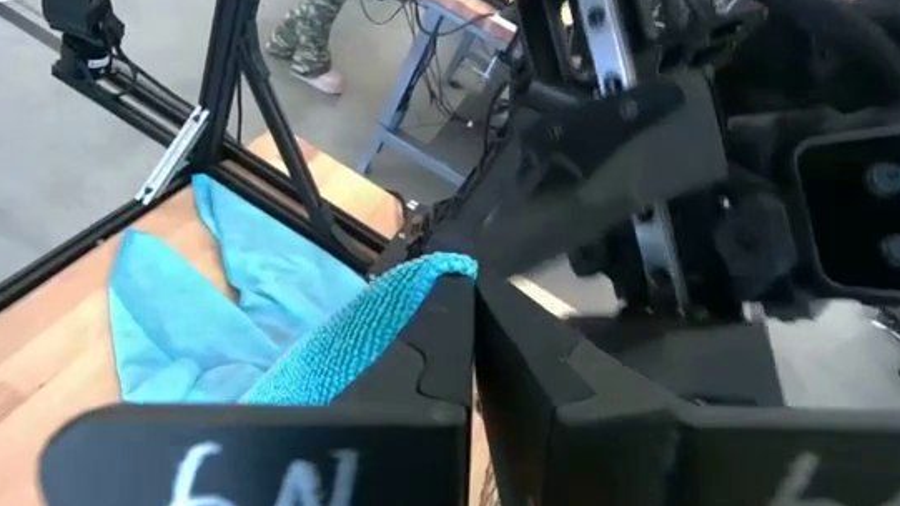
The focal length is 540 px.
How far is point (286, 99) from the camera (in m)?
2.321
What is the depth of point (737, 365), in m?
0.142
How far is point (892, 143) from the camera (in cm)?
13.3
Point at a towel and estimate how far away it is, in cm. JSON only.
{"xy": [200, 343], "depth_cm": 60.3}
